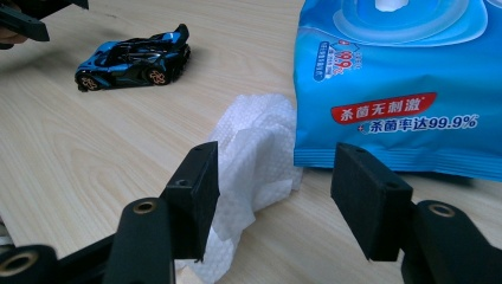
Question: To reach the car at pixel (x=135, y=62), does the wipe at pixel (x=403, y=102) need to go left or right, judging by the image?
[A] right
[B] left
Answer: B

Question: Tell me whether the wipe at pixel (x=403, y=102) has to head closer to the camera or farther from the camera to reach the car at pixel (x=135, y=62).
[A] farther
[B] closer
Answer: A

